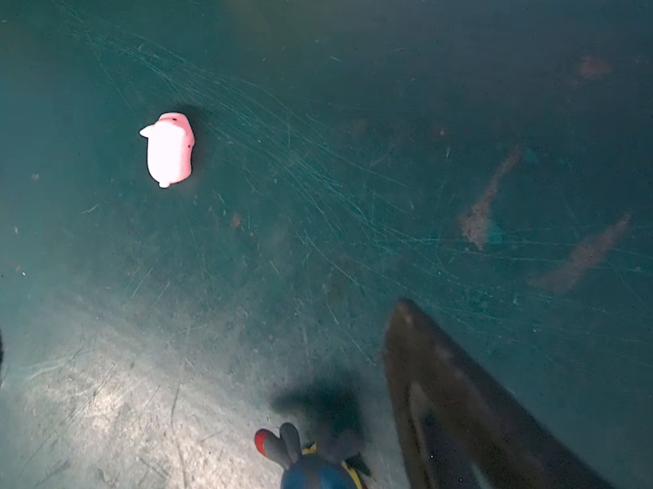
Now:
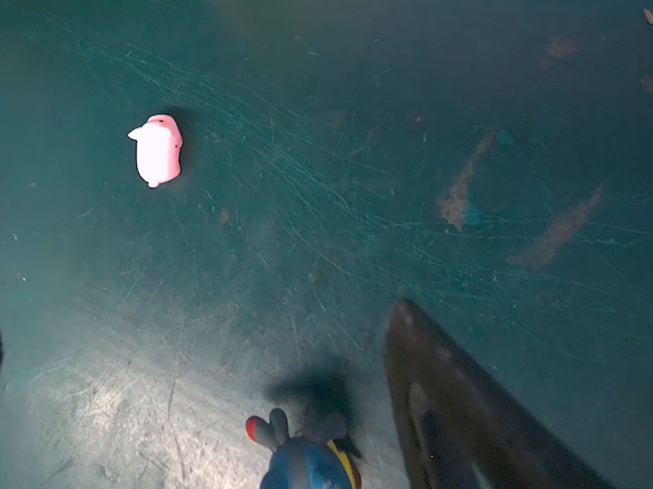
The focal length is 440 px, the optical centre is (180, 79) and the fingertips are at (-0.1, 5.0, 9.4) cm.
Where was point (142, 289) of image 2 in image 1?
[148, 290]
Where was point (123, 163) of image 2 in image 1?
[132, 160]
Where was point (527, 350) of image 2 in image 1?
[547, 375]
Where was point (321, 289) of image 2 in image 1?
[335, 301]
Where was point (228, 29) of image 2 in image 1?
[246, 27]
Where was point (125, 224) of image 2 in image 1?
[132, 223]
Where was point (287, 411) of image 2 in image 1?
[297, 426]
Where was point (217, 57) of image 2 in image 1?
[233, 55]
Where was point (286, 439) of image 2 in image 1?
[299, 456]
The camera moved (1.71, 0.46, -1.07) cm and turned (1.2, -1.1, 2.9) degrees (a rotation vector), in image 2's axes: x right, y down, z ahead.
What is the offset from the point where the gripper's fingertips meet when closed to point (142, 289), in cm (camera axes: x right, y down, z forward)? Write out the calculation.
Match in image 1: (148, 290)
Lens distortion: small
Corrected for the turn = (148, 290) rotated by (-1.2, 1.1, -2.9) degrees = (167, 302)
Shift in x = 167 - 142 = 25 px
Pixels from centre = 167 - 180 = -13 px
Depth = (focal length · move right - pixels from centre · move ahead) / shift = (440 · 1.71 - (-13) · (-1.07)) / 25 = (752.4 - 13.91) / 25 = 738.49 / 25 = 29.5 cm
Right of the camera ≈ -2.6 cm
Down from the camera ≈ 13.2 cm
Offset = (right, down, depth) - fingertips = (-2.6, 13.2, 29.5) - (-0.1, 5.0, 9.4) = (-2.5, 8.2, 20.1) cm
Would the fingertips close on that exact spot? no
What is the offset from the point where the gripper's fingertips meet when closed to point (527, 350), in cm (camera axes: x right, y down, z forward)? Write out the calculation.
Match in image 1: (547, 375)
Lens distortion: small
Corrected for the turn = (547, 375) rotated by (-1.2, 1.1, -2.9) degrees = (582, 374)
Shift in x = 582 - 527 = 55 px
Pixels from centre = 582 - 180 = 402 px
Depth = (focal length · move right - pixels from centre · move ahead) / shift = (440 · 1.71 - 402 · (-1.07)) / 55 = (752.4 - (-430.14)) / 55 = 1182.54 / 55 = 21.5 cm
Right of the camera ≈ 17.0 cm
Down from the camera ≈ 12.5 cm
Offset = (right, down, depth) - fingertips = (17.0, 12.5, 21.5) - (-0.1, 5.0, 9.4) = (17.1, 7.5, 12.1) cm
Would the fingertips close on that exact spot? no
